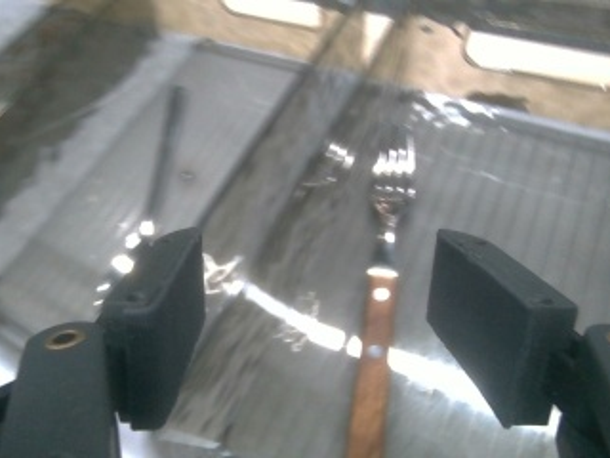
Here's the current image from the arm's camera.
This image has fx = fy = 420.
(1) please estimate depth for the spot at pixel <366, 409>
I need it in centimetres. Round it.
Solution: The depth is 19 cm.
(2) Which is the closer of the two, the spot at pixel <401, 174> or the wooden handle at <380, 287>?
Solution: That would be the wooden handle at <380, 287>.
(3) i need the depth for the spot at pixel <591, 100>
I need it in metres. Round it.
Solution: 0.25 m or so.
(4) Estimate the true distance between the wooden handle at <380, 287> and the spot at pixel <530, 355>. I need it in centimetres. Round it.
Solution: Around 13 cm, point to point.
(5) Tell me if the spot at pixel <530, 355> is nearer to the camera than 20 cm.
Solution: yes
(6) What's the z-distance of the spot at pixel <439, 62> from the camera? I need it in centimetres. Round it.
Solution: Somewhere near 27 cm.
